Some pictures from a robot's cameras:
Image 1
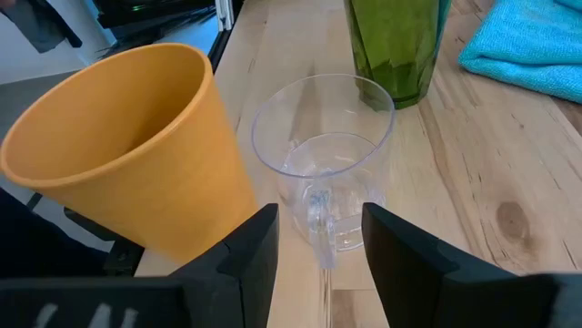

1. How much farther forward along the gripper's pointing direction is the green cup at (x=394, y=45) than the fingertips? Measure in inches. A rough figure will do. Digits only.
5
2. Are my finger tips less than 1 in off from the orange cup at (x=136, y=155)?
no
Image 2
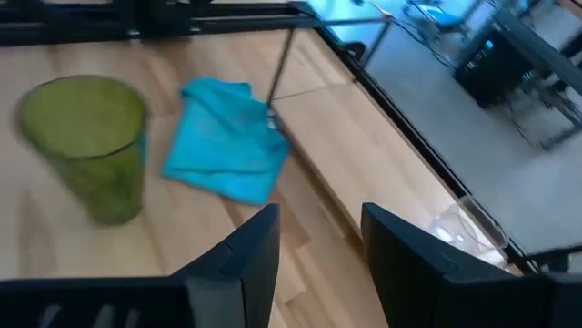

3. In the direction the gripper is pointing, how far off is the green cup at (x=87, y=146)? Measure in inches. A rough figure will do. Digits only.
7
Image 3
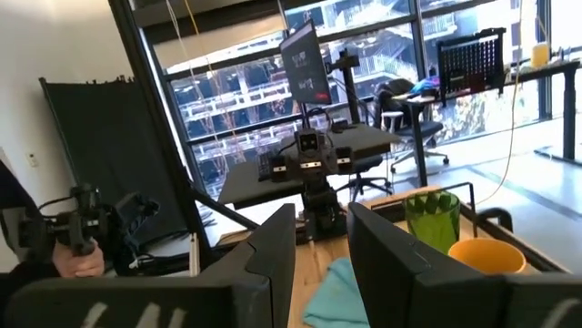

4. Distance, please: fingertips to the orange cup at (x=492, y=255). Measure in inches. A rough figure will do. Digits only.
16
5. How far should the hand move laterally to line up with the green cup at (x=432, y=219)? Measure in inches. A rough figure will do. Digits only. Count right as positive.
9
